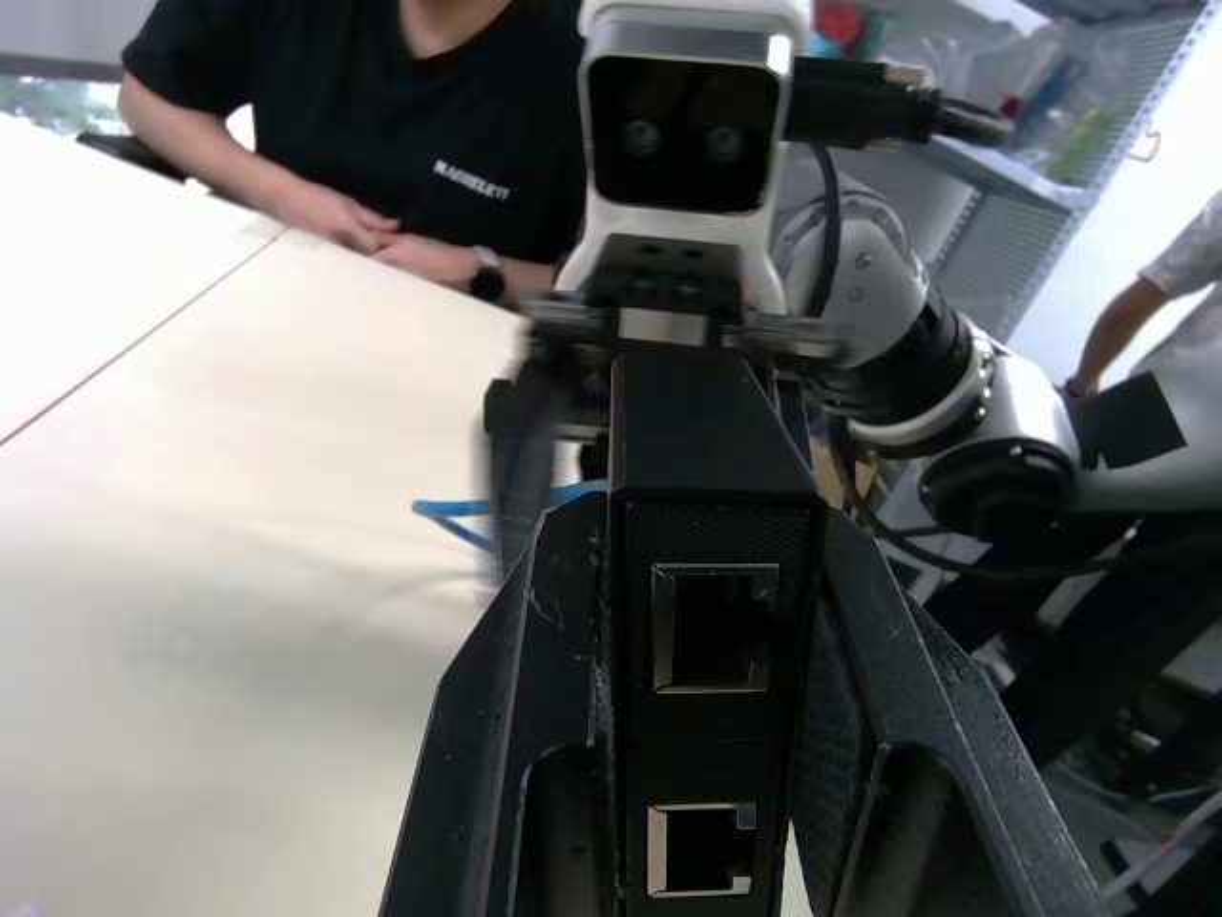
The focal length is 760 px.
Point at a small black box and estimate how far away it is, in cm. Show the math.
Position in the image: (711, 575)
Endpoints: (614, 630), (805, 636)
Size in the image = sqrt((805 - 614)^2 + (636 - 630)^2) = 191 px
True size: about 1.9 cm
Depth = focal length * true size / size in the image = 760 * 1.9 / 191 = 7.6 cm
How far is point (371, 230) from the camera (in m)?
0.805
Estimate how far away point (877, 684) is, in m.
0.061
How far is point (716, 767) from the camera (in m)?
0.078
